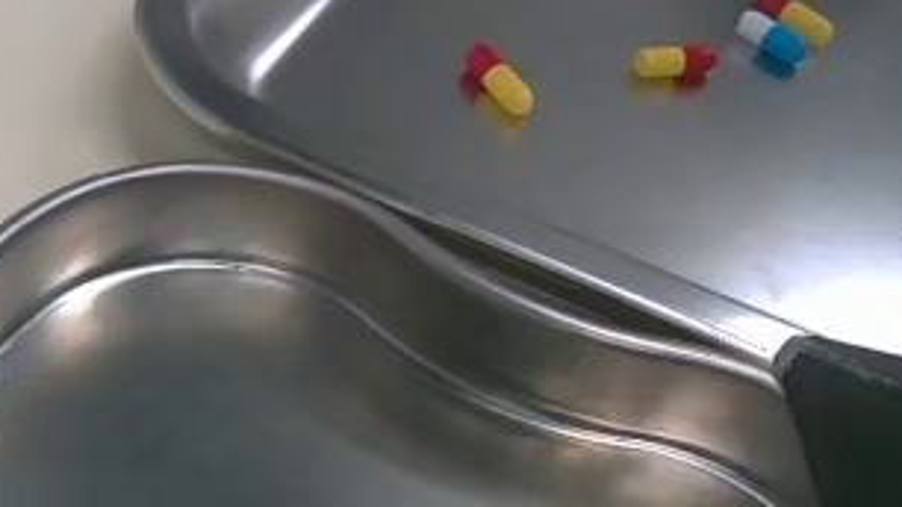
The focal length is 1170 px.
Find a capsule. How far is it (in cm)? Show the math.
Location: (484, 66)
Opposite edges: (470, 50), (529, 109)
Size in pixels = sqrt((529 - 470)^2 + (109 - 50)^2) = 83 px
Actual size: about 2.1 cm
Distance = focal length * actual size / size in pixels = 1170 * 2.1 / 83 = 29.6 cm
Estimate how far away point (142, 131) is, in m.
0.250
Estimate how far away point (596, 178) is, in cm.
25.9
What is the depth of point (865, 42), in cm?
30.4
